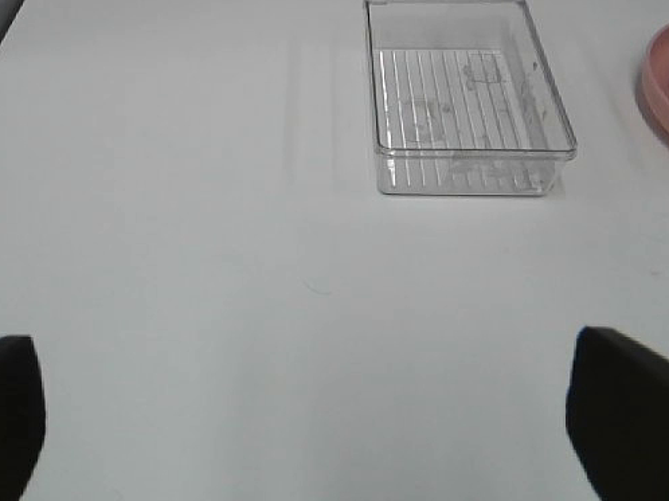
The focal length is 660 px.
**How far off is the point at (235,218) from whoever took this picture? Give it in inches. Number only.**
18.1

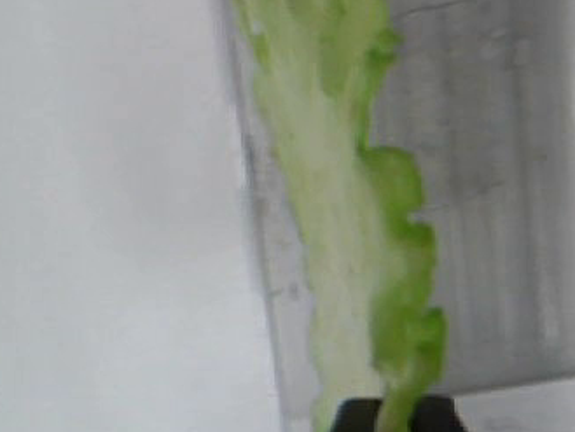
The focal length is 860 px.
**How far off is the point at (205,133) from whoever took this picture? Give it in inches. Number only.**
9.1

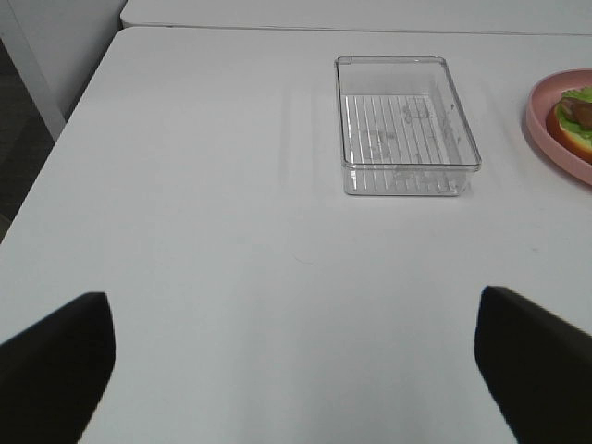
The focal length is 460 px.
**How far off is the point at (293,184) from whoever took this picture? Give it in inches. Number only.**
19.2

